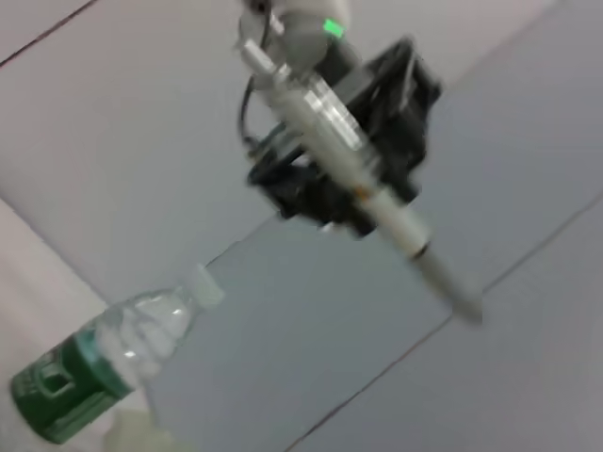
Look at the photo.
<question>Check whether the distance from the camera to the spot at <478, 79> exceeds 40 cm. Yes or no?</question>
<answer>yes</answer>
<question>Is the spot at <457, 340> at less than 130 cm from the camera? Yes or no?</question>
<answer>yes</answer>
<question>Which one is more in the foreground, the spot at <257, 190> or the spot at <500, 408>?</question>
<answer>spot at <500, 408></answer>
